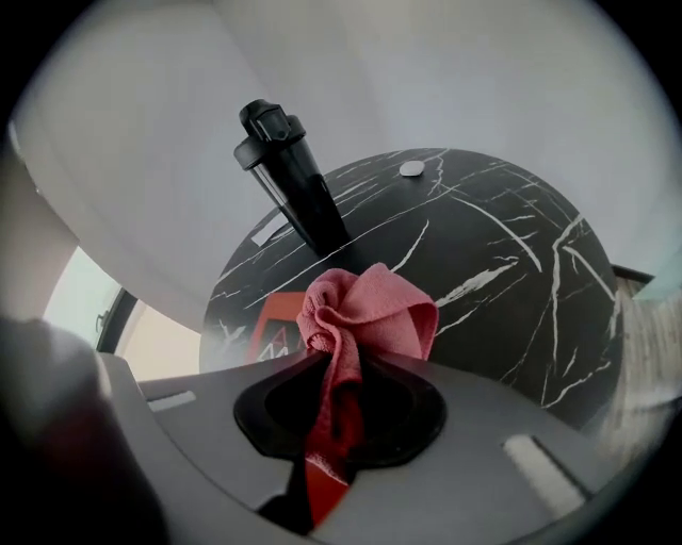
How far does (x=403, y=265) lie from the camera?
190 millimetres

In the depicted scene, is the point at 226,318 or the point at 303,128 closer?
the point at 303,128

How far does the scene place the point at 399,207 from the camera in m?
0.261

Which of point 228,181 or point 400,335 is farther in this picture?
point 228,181

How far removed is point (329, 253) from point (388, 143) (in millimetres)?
528

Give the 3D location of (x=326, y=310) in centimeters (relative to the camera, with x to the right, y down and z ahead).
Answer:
(-1.1, 2.7, 10.8)

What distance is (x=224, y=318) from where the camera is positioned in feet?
0.887

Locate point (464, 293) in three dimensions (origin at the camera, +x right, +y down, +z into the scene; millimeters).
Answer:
(123, 23, 140)

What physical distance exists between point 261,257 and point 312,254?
153 millimetres

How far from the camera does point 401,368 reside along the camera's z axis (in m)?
0.072

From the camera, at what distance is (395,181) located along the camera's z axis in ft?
1.053

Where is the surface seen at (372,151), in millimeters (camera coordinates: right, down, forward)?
(115, -460, 537)

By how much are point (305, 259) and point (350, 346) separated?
0.201 metres

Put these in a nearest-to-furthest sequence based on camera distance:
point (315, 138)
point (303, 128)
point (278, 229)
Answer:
1. point (303, 128)
2. point (278, 229)
3. point (315, 138)

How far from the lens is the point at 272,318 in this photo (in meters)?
0.173

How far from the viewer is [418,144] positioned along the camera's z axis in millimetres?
437

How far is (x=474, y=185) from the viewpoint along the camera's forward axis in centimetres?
22.4

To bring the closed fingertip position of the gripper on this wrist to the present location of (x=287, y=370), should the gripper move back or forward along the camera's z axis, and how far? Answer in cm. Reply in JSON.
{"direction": "back", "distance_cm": 3.8}

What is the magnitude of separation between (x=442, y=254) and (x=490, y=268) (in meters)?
0.057

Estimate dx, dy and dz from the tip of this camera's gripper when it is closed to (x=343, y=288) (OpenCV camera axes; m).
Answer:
(0.008, -0.038, 0.017)

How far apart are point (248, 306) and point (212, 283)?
46.2 centimetres

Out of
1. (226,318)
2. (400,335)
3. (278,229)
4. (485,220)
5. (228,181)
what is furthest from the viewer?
(228,181)

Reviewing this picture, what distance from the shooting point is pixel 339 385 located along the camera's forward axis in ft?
0.286

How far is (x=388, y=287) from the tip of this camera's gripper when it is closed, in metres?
0.057

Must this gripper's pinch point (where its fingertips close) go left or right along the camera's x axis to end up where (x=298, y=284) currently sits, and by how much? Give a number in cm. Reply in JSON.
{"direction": "left", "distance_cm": 6.0}

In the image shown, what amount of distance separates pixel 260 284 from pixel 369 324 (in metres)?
0.248

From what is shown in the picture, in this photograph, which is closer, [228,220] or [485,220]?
[485,220]
